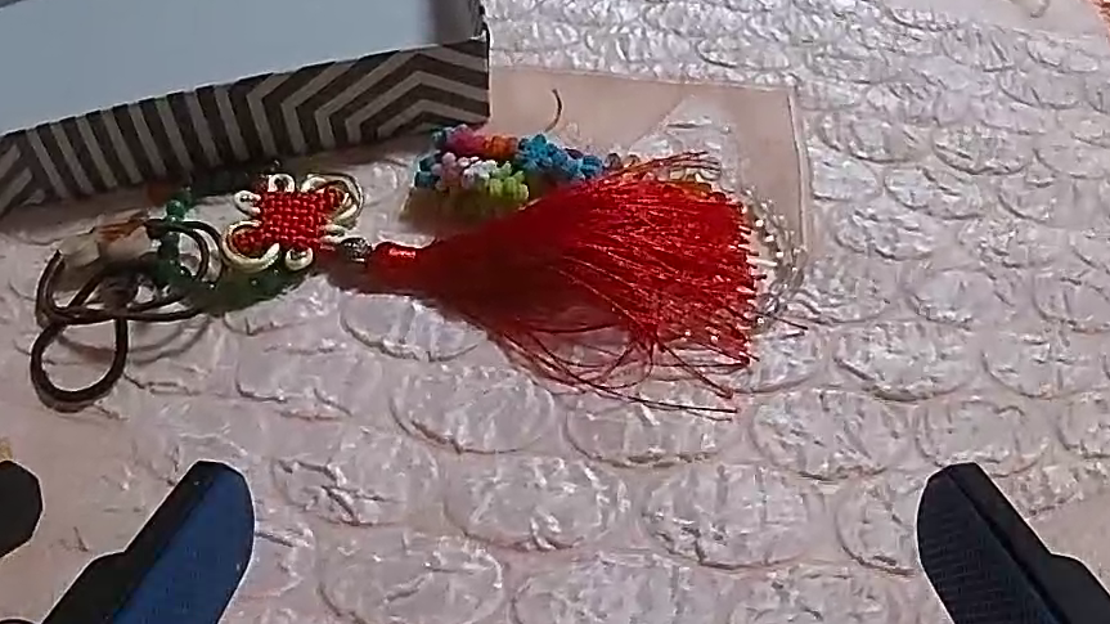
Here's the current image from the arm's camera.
Let me know the length of the red tassel @ column 619, row 282. Answer: 9.1 centimetres
Tell me the distance from the viewpoint to the red tassel @ column 619, row 282. Answer: 22.6 centimetres
Before I do anything, I need to know how wide the red tassel @ column 619, row 282 is. Answer: 5.6 centimetres
